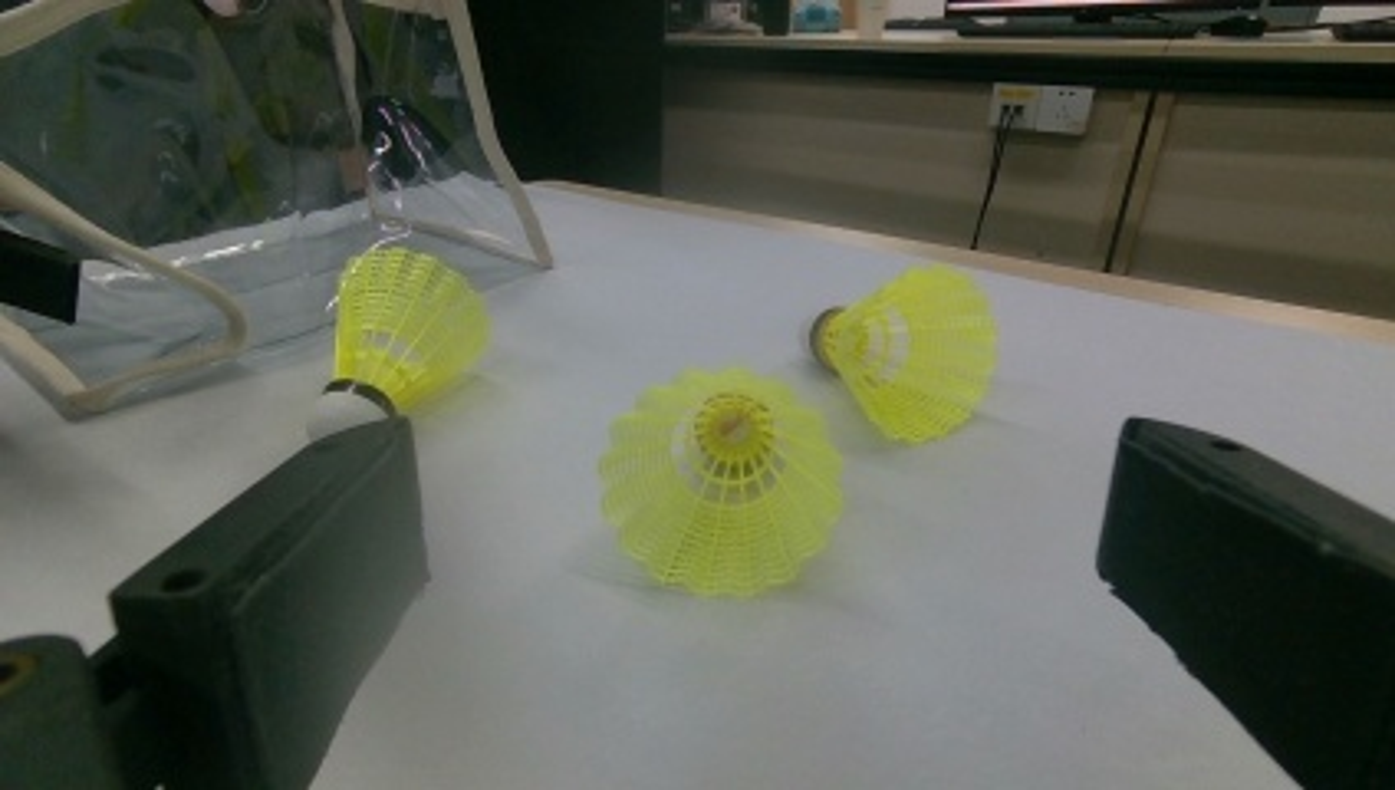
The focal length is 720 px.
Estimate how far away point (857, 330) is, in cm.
28.4
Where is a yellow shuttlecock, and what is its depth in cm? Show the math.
Location: (909, 343)
Edges: (850, 389), (991, 319)
Span in the image = √((991 − 850)² + (389 − 319)²) = 157 px
Actual span ≈ 5.9 cm
Depth = focal length × actual span / span in the image = 720 × 5.9 / 157 = 27.1 cm
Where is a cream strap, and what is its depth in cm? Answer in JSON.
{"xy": [93, 399], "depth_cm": 28.9}
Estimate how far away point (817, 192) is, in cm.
165.7
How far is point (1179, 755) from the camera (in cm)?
15.3
